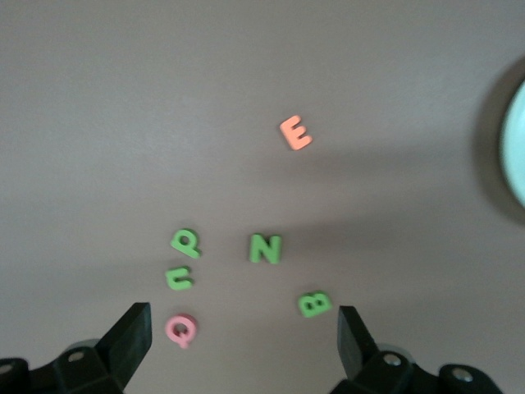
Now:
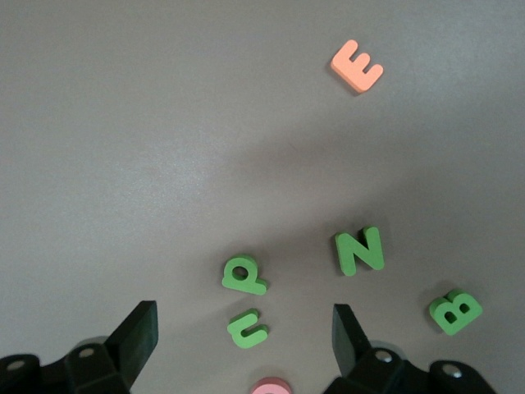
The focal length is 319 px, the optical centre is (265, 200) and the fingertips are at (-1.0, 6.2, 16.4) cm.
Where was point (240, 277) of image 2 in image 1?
[183, 243]
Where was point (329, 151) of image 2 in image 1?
[264, 180]
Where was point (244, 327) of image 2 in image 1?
[177, 276]
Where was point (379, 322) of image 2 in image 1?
[265, 299]
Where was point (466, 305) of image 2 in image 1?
[321, 301]
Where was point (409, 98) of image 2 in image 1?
[324, 162]
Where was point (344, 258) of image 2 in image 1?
[254, 251]
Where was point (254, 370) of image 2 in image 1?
[176, 306]
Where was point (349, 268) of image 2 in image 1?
[255, 257]
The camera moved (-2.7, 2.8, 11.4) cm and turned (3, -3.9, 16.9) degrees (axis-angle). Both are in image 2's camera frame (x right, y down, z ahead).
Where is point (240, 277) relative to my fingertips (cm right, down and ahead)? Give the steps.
Same point in image 1: (183, 243)
Lens distortion: small
Without the rotation = (183, 243) rotated by (-3, 3.9, -16.9) degrees = (223, 278)
Disparity in x = 223 - 240 = -17 px
Pixels from centre = 223 - 265 = -42 px
Depth = (focal length × move right - pixels from centre × move ahead) / disparity = (319 × (-2.7) - (-42) × 11.4) / (-17) = (-861.3 - (-478.8)) / (-17) = -382.5 / (-17) = 22.5 cm
Right of the camera = (x - centre x) × depth / focal length = (240 - 265) × 22.5 / 319 = -1.8 cm
Down from the camera = (y - centre y) × depth / focal length = (277 - 200) × 22.5 / 319 = 5.4 cm
From the fingertips = (right, down, depth) - fingertips = (-1.8, 5.4, 22.5) - (-1.0, 6.2, 16.4) = (-0.8, -0.8, 6.1) cm
Between the fingers? no
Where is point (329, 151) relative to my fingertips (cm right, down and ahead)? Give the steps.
Same point in image 1: (264, 180)
Lens distortion: small
Without the rotation = (264, 180) rotated by (-3, 3.9, -16.9) degrees = (282, 194)
Disparity in x = 282 - 329 = -47 px
Pixels from centre = 282 - 265 = 17 px
Depth = (focal length × move right - pixels from centre × move ahead) / disparity = (319 × (-2.7) - 17 × 11.4) / (-47) = (-861.3 - 193.8) / (-47) = -1055.1 / (-47) = 22.4 cm
Right of the camera = (x - centre x) × depth / focal length = (329 - 265) × 22.4 / 319 = 4.5 cm
Down from the camera = (y - centre y) × depth / focal length = (151 - 200) × 22.4 / 319 = -3.4 cm
From the fingertips = (right, down, depth) - fingertips = (4.5, -3.4, 22.4) - (-1.0, 6.2, 16.4) = (5.5, -9.6, 6.0) cm
Between the fingers? no
